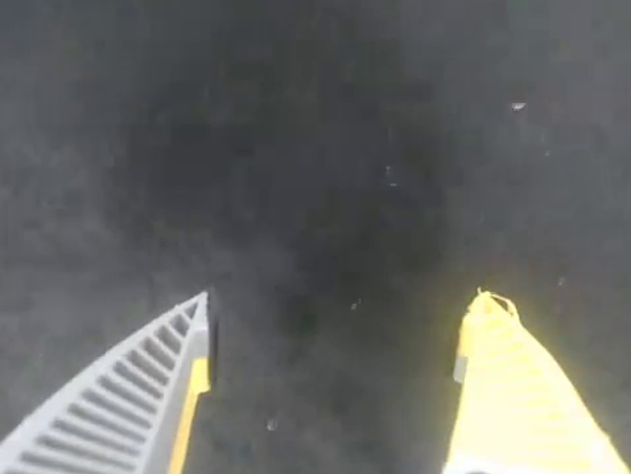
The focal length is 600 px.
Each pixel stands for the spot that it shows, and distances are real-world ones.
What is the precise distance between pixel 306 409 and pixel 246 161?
0.223 feet

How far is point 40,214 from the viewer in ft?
0.513

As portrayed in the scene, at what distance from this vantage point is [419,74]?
146mm

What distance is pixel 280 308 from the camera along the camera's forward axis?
158 millimetres

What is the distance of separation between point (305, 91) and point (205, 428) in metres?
0.094

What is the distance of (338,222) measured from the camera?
0.504 ft

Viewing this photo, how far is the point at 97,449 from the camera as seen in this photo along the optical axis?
78 mm

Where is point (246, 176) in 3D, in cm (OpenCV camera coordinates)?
(-1.8, -1.6, 15.2)

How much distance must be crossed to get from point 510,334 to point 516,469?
37 mm

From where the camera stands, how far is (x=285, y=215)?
15.4 cm

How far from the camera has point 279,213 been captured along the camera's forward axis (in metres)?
0.154

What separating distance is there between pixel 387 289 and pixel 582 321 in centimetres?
4.9

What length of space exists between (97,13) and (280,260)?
0.078m

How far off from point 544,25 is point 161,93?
0.310 ft

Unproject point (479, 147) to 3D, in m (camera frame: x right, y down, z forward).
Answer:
(0.040, -0.022, 0.149)

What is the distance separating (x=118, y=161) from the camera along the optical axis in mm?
153

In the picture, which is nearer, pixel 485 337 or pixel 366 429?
pixel 485 337

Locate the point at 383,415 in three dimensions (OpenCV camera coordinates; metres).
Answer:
(0.018, 0.047, 0.163)

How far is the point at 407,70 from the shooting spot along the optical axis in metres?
0.146
